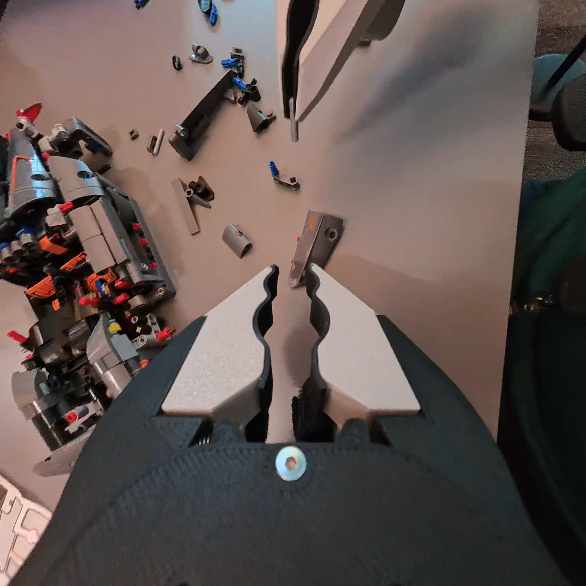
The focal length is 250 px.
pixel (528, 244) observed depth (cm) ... 15.7
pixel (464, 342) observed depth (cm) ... 14.9
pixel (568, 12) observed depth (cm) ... 89.9
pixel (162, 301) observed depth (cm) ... 19.7
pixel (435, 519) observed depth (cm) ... 4.2
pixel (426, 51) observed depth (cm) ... 18.5
